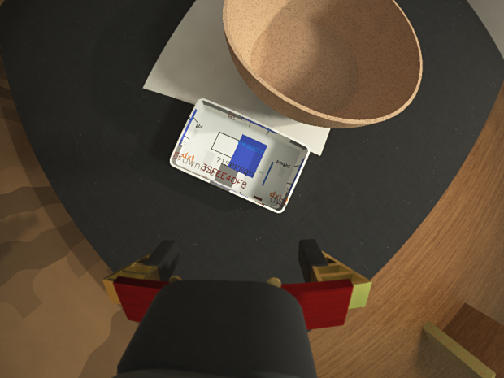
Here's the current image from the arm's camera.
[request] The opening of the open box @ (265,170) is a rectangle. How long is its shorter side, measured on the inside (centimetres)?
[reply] 7.8
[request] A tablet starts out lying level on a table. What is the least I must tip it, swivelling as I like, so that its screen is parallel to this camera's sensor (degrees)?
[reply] 5
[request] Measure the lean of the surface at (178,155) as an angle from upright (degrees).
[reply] 2
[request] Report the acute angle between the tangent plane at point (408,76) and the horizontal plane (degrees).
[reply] 85
